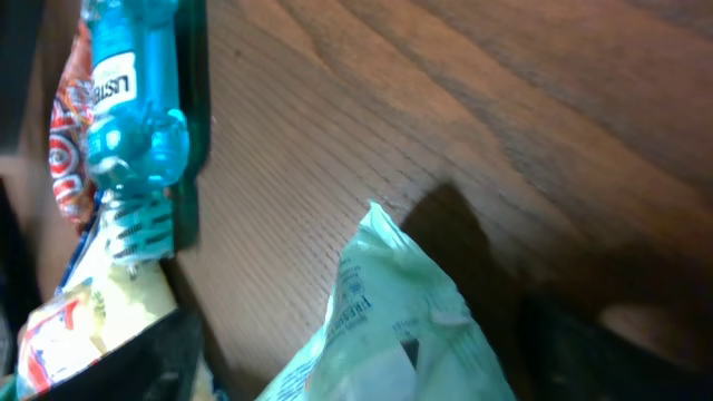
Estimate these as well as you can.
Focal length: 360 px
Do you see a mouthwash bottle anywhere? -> yes
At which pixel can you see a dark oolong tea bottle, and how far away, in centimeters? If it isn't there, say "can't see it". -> can't see it
